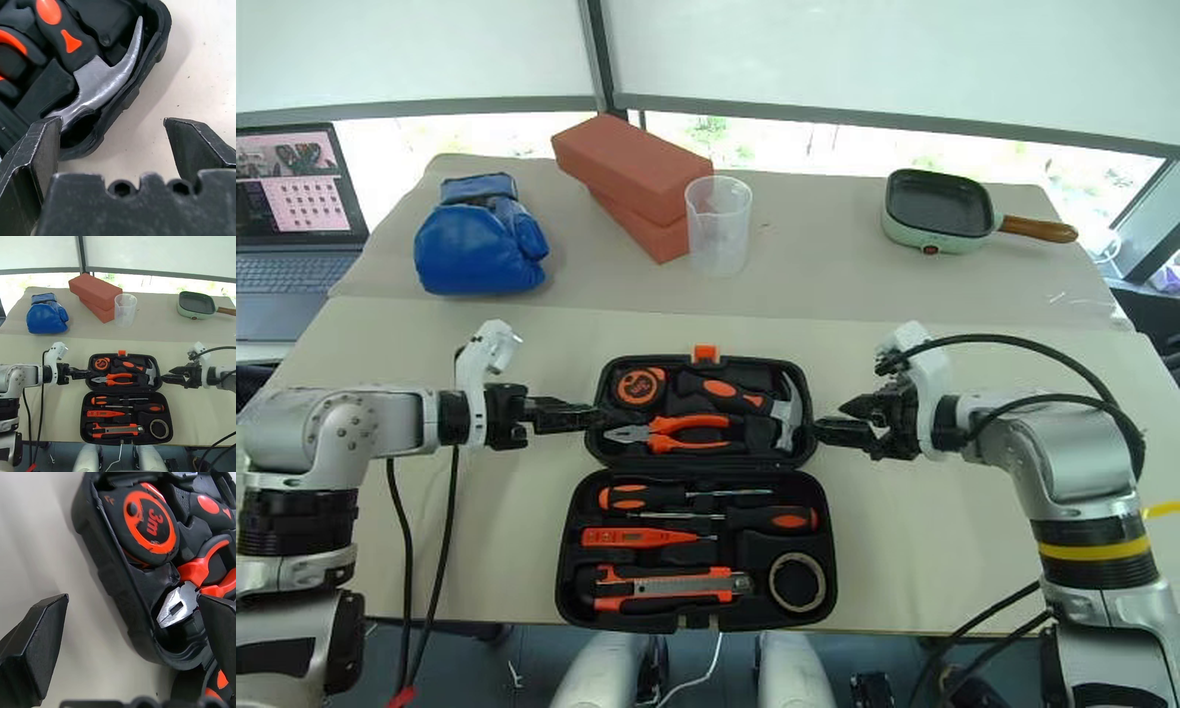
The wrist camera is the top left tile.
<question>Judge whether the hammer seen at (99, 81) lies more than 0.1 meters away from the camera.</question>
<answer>yes</answer>
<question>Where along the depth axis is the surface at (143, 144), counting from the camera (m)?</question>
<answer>0.145 meters</answer>
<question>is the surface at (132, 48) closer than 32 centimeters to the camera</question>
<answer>yes</answer>
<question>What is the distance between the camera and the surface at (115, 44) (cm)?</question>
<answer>14.5 centimeters</answer>
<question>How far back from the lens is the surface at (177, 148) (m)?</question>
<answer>0.096 meters</answer>
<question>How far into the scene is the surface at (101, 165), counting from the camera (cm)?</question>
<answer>14.6 centimeters</answer>
